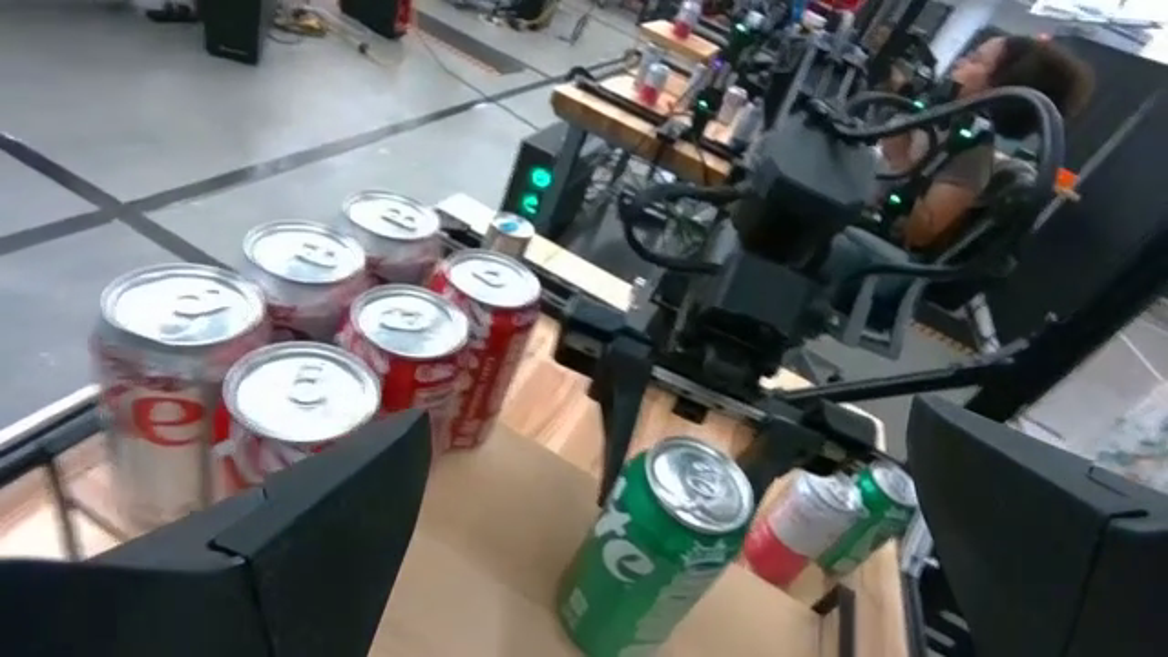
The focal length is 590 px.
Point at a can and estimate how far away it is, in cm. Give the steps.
Pixel: (654, 539)
Endpoints: (595, 521), (712, 585)
Apparent size = √((712 − 595)² + (585 − 521)²) = 133 px
Physical size ≈ 6.2 cm
Distance from the camera = focal length × physical size ÷ apparent size = 590 × 6.2 ÷ 133 = 27.5 cm
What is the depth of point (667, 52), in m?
2.084
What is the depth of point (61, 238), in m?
1.719
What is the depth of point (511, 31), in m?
5.256
